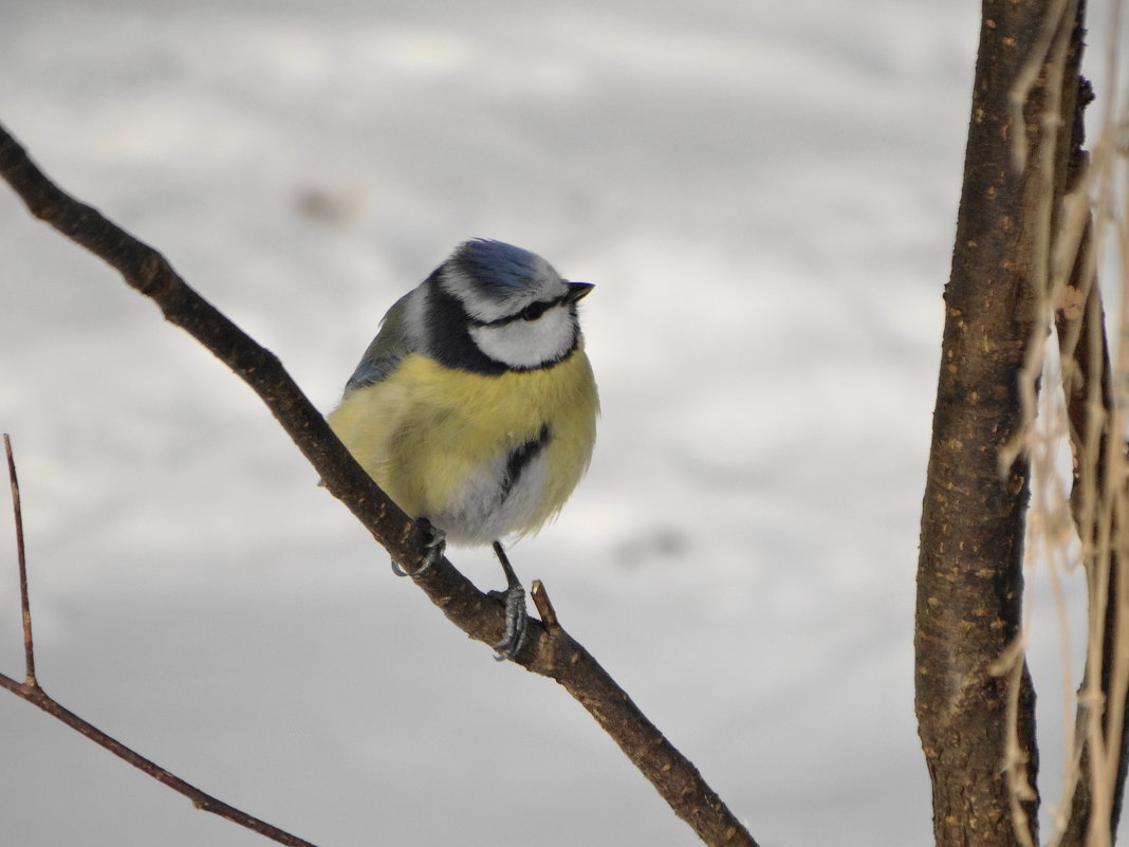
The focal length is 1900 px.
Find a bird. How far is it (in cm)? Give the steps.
Location: (477, 404)
Edge pixels: (486, 238), (497, 655)
Size in the image = √((497 - 486)² + (655 - 238)²) = 417 px
Physical size ≈ 8.9 cm
Distance from the camera = focal length × physical size / size in the image = 1900 × 8.9 / 417 = 40.6 cm
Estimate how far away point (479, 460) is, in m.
0.397
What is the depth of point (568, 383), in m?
0.409
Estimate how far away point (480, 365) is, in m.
0.402
